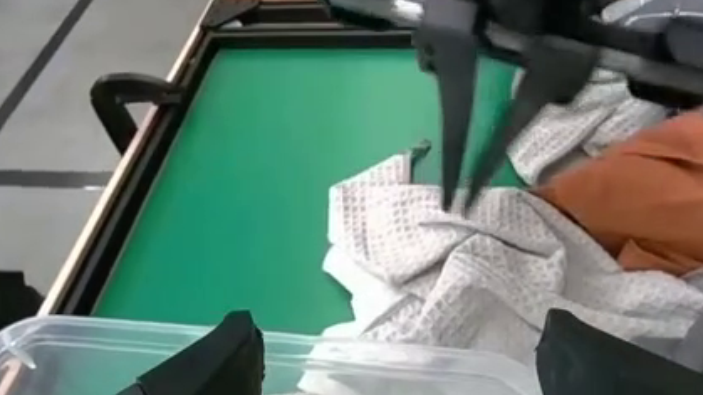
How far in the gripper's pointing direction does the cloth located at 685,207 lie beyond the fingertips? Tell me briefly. 22.8 cm in the pointing direction.
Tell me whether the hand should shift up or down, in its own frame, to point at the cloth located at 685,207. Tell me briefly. You'd move down.
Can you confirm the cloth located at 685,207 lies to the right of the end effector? yes
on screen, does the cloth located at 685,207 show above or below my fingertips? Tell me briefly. The cloth located at 685,207 appears above the fingertips in the shot.
